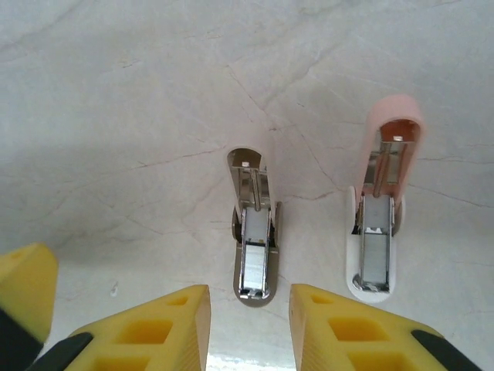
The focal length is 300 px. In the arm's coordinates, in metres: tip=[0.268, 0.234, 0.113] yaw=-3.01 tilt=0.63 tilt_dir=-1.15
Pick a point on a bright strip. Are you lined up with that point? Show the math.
Bright strip: at (255, 263)
Where the gripper would land, going straight down: (278, 265)
Gap right in the picture ≈ -0.013 m
Gap up in the picture ≈ 0.003 m
Picture right, in the arm's axes = (cos(yaw), sin(yaw)) = (cos(-3.01), sin(-3.01)) = (-0.991, -0.131)
Picture up, in the arm's axes = (-sin(yaw), cos(yaw)) = (0.131, -0.991)
Move = gap right × picture right + gap up × picture up = -0.013 × (-0.991, -0.131) + 0.003 × (0.131, -0.991) = (0.013, -0.001) m
Goal = tip + move = (0.268, 0.234) + (0.013, -0.001) = (0.281, 0.233) m
Distance to move = √(0.013² + (-0.001)²) = 0.013 m
Lined up (within 0.02 m)? 0.013 < 0.02, so yes
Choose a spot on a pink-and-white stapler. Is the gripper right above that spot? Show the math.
Pink-and-white stapler: at (382, 209)
Where the gripper would land, going straight down: (278, 265)
Gap right in the picture ≈ 0.059 m
Gap up in the picture ≈ 0.032 m
Picture right, in the arm's axes = (cos(yaw), sin(yaw)) = (cos(-3.01), sin(-3.01)) = (-0.991, -0.131)
Picture up, in the arm's axes = (-sin(yaw), cos(yaw)) = (0.131, -0.991)
Move = gap right × picture right + gap up × picture up = 0.059 × (-0.991, -0.131) + 0.032 × (0.131, -0.991) = (-0.054, -0.039) m
Goal = tip + move = (0.268, 0.234) + (-0.054, -0.039) = (0.214, 0.195) m
Distance to move = √((-0.054)² + (-0.039)²) = 0.067 m
Lined up (within 0.02 m)? 0.067 ≥ 0.02, so no
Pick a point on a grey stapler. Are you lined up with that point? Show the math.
Grey stapler: at (253, 233)
Where the gripper would land, going straight down: (278, 265)
Gap right in the picture ≈ -0.013 m
Gap up in the picture ≈ 0.020 m
Picture right, in the arm's axes = (cos(yaw), sin(yaw)) = (cos(-3.01), sin(-3.01)) = (-0.991, -0.131)
Picture up, in the arm's axes = (-sin(yaw), cos(yaw)) = (0.131, -0.991)
Move = gap right × picture right + gap up × picture up = -0.013 × (-0.991, -0.131) + 0.020 × (0.131, -0.991) = (0.016, -0.018) m
Goal = tip + move = (0.268, 0.234) + (0.016, -0.018) = (0.284, 0.216) m
Distance to move = √(0.016² + (-0.018)²) = 0.024 m
Lined up (within 0.02 m)? 0.024 ≥ 0.02, so no
